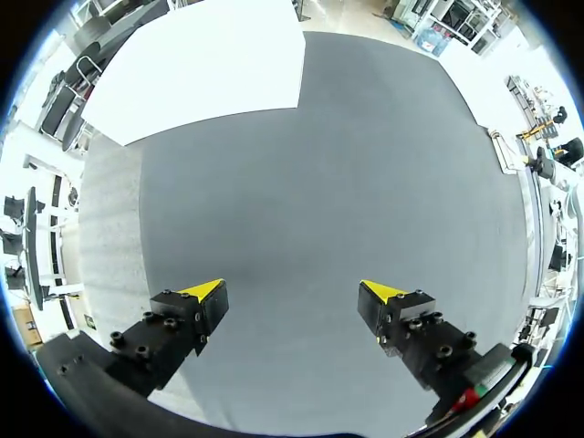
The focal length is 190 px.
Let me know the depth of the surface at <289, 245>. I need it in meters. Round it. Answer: The camera sees the surface at <289, 245> at a depth of 0.27 m.
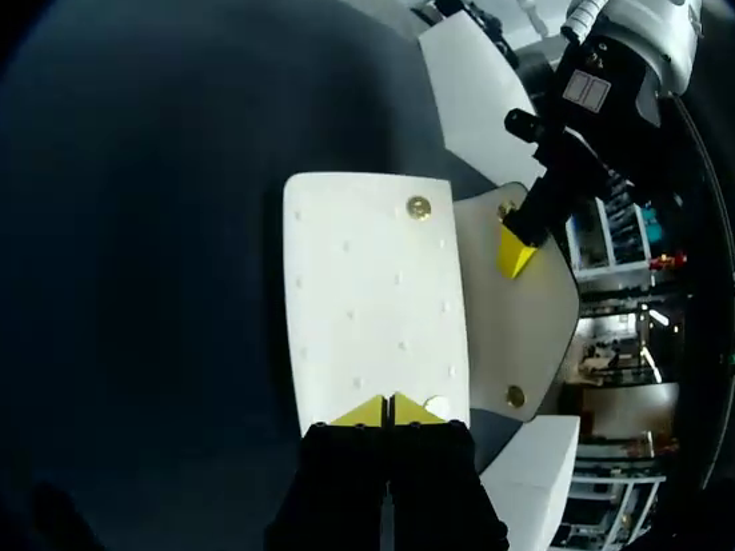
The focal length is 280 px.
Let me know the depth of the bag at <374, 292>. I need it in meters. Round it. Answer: The camera sees the bag at <374, 292> at a depth of 0.19 m.
